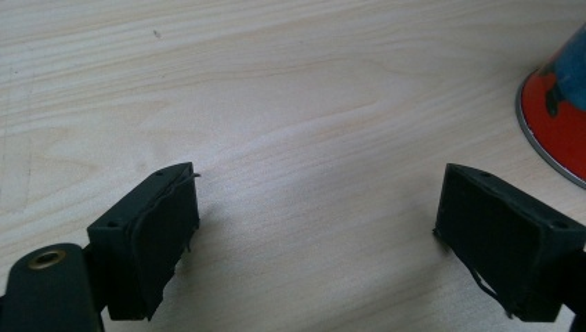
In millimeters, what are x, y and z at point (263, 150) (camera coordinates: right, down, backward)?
(-12, -6, -117)

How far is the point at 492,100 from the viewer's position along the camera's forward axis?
5.08 inches

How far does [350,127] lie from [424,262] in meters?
0.06

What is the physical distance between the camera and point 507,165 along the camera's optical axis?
0.374ft

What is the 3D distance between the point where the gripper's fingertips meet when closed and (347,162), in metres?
0.01

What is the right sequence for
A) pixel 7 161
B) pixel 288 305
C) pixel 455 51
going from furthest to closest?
pixel 455 51 → pixel 7 161 → pixel 288 305

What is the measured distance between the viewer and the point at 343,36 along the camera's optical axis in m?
0.15

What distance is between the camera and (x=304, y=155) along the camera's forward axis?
0.12 metres

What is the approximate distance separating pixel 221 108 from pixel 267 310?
0.08 meters

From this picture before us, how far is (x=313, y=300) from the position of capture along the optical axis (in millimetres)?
91

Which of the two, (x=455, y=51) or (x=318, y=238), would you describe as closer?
(x=318, y=238)

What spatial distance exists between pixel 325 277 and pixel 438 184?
0.05 m

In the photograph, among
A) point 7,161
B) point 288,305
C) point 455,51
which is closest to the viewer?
point 288,305

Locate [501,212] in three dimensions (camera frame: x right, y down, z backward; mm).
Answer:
(46, 10, -66)

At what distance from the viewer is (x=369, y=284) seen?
0.09m

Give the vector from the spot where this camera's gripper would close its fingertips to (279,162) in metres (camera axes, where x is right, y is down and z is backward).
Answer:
(-0.015, -0.009, 0.000)

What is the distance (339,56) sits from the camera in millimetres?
141

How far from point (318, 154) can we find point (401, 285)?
0.175ft

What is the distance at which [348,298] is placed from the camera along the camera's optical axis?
92 mm

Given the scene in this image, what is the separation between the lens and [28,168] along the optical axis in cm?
11.2

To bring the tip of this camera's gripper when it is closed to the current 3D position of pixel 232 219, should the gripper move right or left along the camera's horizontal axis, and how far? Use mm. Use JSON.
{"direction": "left", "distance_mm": 30}

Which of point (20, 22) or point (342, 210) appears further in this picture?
point (20, 22)

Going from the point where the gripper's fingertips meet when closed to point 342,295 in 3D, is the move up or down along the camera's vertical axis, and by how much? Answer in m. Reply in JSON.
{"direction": "down", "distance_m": 0.032}

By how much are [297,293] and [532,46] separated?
0.16m

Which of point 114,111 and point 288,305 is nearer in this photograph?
point 288,305

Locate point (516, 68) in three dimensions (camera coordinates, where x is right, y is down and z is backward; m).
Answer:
(0.103, -0.045, -0.138)

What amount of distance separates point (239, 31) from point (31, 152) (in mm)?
103
